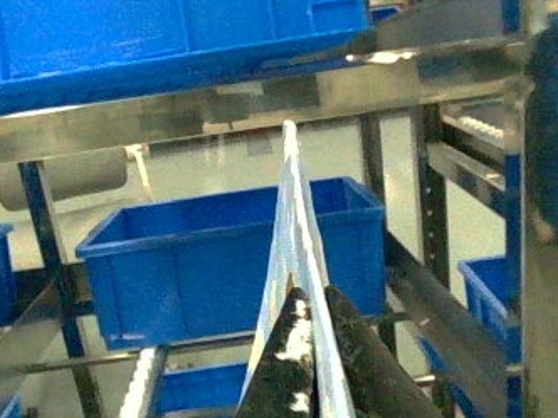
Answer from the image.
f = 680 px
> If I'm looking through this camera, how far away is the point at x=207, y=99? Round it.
Around 49 centimetres
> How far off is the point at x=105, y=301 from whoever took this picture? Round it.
Around 104 centimetres
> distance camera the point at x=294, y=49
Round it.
Around 50 centimetres
